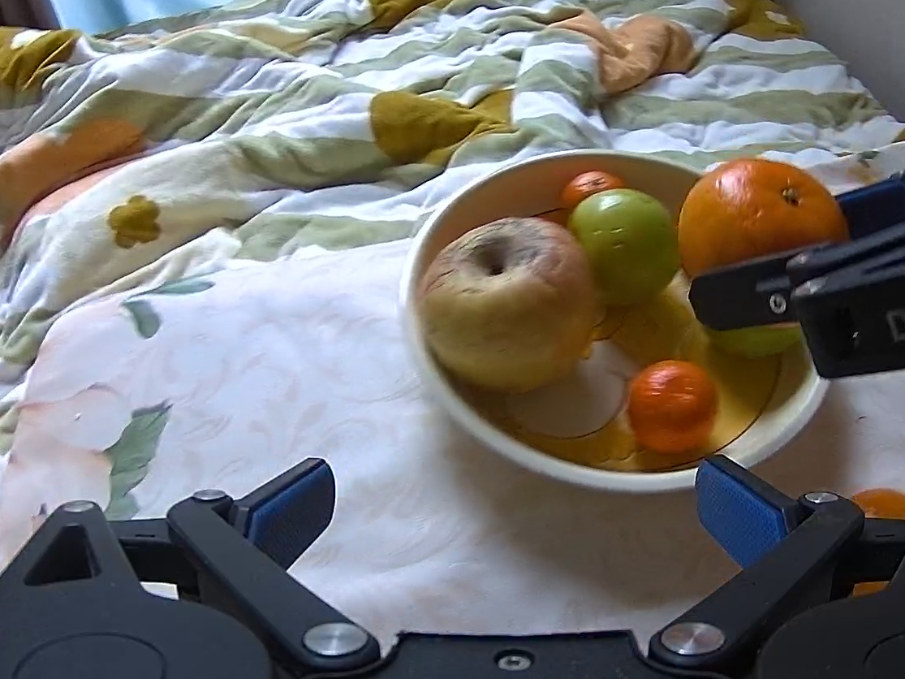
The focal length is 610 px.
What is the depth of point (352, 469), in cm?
23.9
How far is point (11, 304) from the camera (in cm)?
52.0
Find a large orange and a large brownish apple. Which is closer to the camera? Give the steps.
Large orange: at (751, 208), depth ~ 16.8 cm
Large brownish apple: at (507, 296), depth ~ 21.4 cm
Depths: 16.8 < 21.4
Answer: large orange
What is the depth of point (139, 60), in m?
0.645
